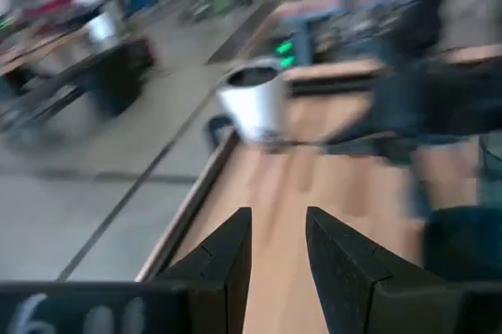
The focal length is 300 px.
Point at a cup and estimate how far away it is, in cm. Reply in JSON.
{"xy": [251, 91], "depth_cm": 54.1}
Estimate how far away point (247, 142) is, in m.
0.668
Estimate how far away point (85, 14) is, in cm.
375.0
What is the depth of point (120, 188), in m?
2.292
